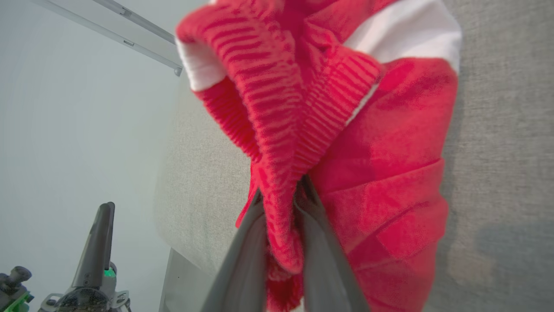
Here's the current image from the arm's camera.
- Report the depth value at the spot at pixel (210, 199).
- The spot at pixel (210, 199) has a depth from the camera of 11.1 inches.
- How far is the spot at pixel (204, 228) from me, looking through this camera?
- Along the camera's viewing axis, the spot at pixel (204, 228) is 11.1 inches out.
- Checking: how far is the spot at pixel (503, 253) from my camera right now?
- In camera coordinates, the spot at pixel (503, 253) has a depth of 3.9 inches.
